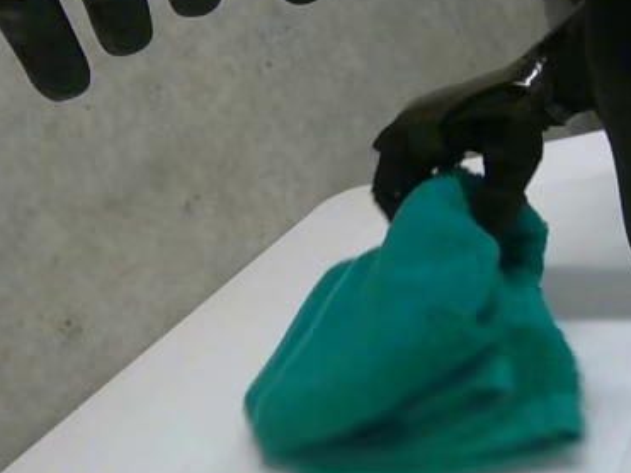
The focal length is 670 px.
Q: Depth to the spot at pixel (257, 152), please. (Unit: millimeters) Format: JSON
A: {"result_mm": 902}
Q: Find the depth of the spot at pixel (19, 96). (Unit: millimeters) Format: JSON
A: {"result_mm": 679}
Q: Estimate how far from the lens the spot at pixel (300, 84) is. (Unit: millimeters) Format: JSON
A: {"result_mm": 972}
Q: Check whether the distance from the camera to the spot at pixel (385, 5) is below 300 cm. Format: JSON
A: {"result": true}
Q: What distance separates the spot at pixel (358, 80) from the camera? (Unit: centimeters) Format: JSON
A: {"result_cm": 106.8}
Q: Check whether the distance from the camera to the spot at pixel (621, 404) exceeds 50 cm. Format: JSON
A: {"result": false}
